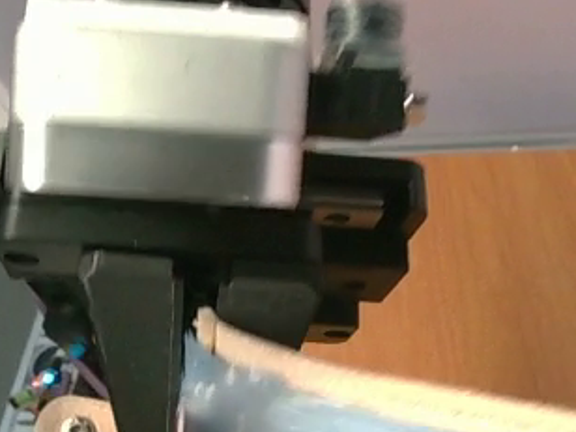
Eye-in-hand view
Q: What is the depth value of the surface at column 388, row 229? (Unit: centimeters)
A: 18.2 centimeters
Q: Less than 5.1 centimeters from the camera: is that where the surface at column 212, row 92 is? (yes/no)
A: no
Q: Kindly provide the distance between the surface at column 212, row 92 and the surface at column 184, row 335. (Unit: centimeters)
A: 6.9 centimeters
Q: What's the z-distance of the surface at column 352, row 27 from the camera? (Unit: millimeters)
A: 109 millimeters
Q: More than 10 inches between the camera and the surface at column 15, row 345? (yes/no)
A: yes
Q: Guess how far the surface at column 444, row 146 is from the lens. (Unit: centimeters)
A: 74.0 centimeters
